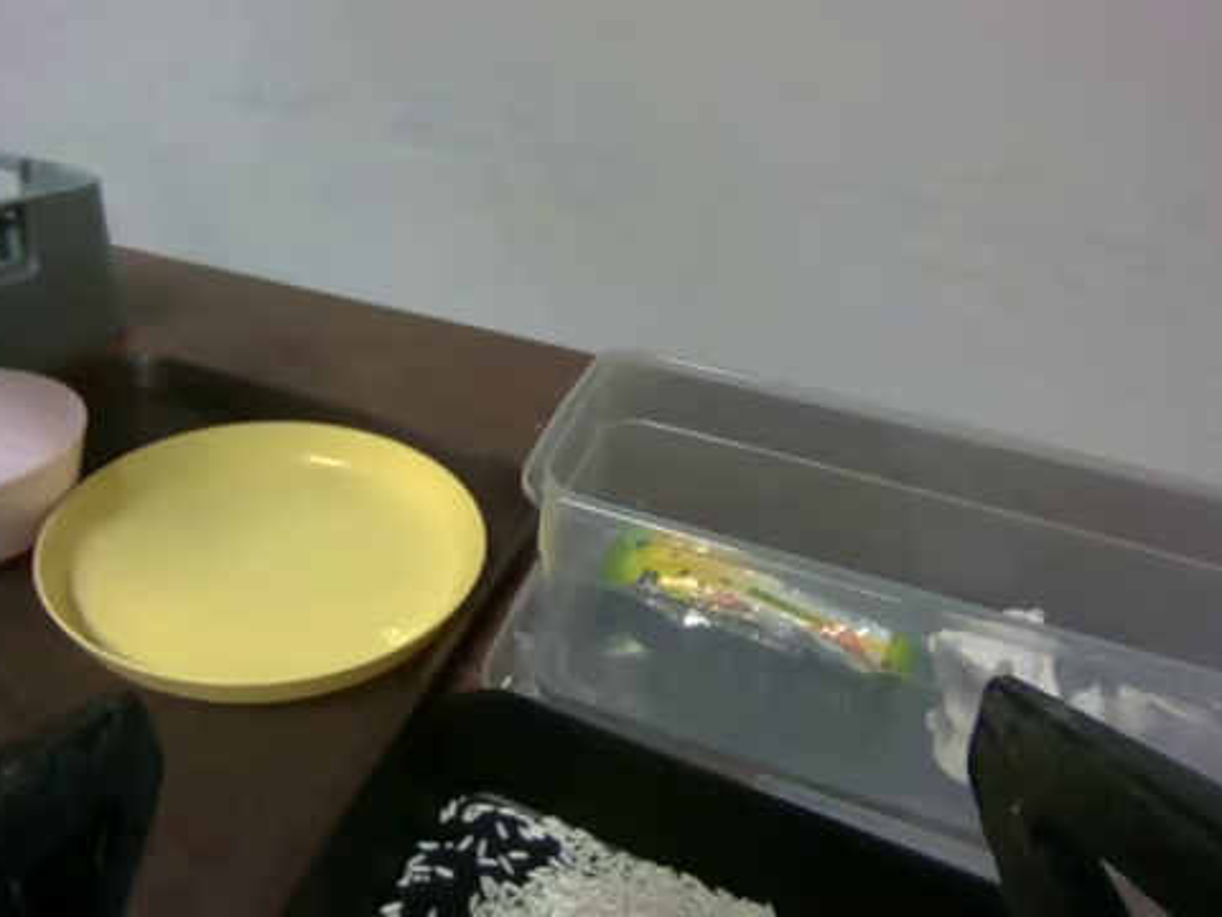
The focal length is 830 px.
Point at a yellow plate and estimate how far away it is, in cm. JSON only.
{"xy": [258, 559], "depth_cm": 37.0}
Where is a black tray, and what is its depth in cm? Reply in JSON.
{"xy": [490, 747], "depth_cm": 28.5}
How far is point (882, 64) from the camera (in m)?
0.498
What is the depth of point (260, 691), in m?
0.299
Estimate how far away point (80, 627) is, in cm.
32.0
